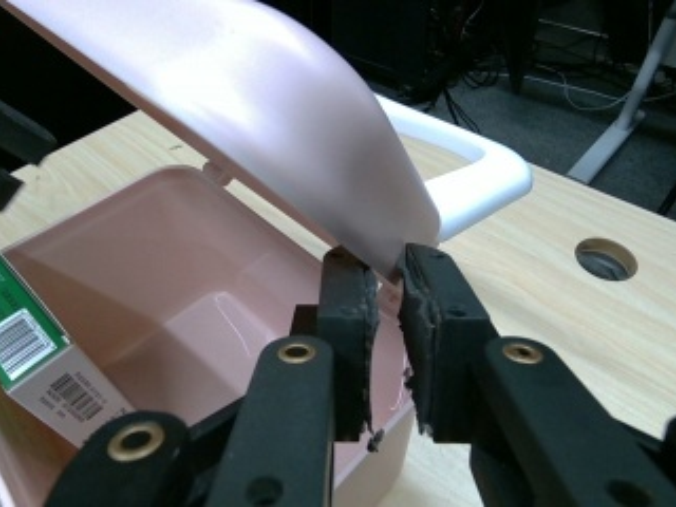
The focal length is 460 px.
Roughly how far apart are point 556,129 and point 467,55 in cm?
50.8

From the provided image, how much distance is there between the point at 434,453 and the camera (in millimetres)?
288

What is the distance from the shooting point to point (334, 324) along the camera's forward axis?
7.8cm

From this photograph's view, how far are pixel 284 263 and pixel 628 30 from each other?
1997 millimetres

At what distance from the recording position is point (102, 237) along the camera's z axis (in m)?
0.289

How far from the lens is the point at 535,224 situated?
419 millimetres

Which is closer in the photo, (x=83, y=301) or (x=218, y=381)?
(x=83, y=301)

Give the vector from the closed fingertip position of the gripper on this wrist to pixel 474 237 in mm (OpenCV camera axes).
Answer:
(112, -23, 298)

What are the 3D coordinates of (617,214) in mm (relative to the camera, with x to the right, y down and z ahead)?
(262, -37, 424)

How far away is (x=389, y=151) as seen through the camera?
0.093 metres

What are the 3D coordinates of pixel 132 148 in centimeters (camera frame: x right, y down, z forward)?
(-23.9, -12.1, 53.3)

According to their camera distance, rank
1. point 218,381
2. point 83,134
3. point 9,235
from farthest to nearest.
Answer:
point 83,134
point 9,235
point 218,381

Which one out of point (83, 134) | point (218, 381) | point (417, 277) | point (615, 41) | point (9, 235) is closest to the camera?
point (417, 277)

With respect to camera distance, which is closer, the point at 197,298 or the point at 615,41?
the point at 197,298

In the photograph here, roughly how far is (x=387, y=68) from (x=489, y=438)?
1.796 meters

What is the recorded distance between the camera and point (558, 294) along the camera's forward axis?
0.365m

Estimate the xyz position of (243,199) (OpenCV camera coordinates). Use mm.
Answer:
(-94, -54, 464)

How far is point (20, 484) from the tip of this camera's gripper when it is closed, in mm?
170

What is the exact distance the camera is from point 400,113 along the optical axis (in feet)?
0.871

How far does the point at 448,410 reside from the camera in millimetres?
78

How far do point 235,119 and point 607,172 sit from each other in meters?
1.633

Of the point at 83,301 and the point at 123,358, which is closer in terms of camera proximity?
the point at 83,301

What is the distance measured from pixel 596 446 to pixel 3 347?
21.3 cm

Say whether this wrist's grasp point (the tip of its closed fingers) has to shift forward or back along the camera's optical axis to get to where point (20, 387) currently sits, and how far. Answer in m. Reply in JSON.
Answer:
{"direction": "forward", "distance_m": 0.064}

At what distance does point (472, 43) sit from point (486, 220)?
171.8 cm

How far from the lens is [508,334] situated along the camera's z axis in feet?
1.123

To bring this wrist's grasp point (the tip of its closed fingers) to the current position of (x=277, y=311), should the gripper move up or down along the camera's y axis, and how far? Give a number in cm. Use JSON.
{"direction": "down", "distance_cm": 3.6}
